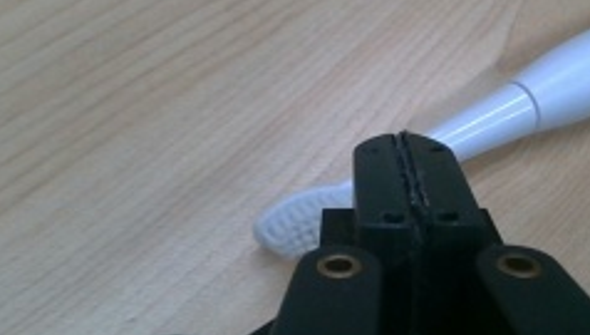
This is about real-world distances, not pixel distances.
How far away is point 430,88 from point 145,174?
0.087 metres

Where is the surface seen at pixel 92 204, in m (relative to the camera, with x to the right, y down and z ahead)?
(-0.052, 0.009, 0.145)

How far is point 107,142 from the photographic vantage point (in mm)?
152

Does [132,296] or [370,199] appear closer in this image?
[370,199]

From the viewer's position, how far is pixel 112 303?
13.6 cm

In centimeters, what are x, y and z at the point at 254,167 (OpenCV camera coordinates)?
(-1.1, 0.0, 15.1)

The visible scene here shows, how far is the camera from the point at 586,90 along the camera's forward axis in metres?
0.151

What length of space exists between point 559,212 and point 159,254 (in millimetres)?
111

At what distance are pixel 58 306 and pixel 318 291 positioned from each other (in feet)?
0.301

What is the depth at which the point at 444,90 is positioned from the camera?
0.162 metres

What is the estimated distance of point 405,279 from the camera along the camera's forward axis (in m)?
0.079

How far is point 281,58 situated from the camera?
164 mm

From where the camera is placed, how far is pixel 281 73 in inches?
6.38

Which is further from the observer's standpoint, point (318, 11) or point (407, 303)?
point (318, 11)

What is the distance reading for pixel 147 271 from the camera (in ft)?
0.456

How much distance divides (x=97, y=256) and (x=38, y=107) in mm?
47

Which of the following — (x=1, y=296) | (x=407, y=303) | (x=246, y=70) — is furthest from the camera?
(x=246, y=70)

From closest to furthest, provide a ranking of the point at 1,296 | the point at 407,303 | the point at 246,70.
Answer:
the point at 407,303, the point at 1,296, the point at 246,70

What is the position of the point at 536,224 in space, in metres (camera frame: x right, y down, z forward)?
(0.069, 0.016, 0.148)

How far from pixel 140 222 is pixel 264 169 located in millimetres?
35

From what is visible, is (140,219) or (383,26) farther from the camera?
(383,26)

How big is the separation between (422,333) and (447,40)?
4.52 inches

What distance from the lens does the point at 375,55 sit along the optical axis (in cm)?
16.6
